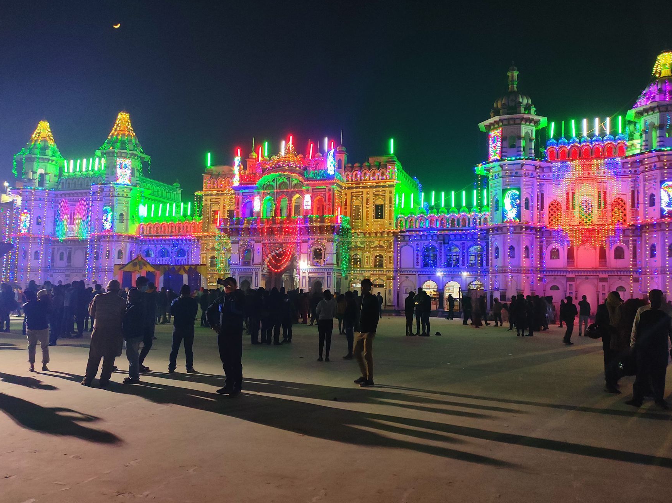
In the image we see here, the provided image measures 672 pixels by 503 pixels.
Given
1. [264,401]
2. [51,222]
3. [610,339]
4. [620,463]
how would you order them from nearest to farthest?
[620,463], [264,401], [610,339], [51,222]

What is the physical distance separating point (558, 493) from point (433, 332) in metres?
18.0

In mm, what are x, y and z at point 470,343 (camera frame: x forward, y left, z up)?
(17588, -4426, -3016)

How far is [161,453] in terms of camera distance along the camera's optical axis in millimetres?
5364

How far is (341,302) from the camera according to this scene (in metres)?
14.3

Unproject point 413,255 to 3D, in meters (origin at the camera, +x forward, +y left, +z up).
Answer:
(45.05, -6.50, -0.38)

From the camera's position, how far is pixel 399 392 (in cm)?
882

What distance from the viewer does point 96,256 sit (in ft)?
169

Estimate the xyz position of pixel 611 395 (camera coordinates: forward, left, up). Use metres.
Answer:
(9.10, -4.65, -2.43)

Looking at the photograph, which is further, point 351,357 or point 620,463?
point 351,357

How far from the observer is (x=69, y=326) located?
56.7ft

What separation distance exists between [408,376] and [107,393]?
5.49 m

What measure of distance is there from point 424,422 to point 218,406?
2.86 metres

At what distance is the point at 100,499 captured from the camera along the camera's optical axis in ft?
13.7

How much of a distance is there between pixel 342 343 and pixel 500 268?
2515 cm

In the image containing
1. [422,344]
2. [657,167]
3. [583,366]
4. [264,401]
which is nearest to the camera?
[264,401]

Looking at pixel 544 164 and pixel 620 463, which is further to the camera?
pixel 544 164

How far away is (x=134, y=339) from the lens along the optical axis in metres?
9.59

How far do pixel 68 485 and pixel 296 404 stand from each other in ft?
12.0

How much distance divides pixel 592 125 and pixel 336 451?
41.5m

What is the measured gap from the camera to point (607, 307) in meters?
11.1

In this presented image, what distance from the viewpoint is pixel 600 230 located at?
38.8 meters

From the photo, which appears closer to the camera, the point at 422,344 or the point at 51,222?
the point at 422,344
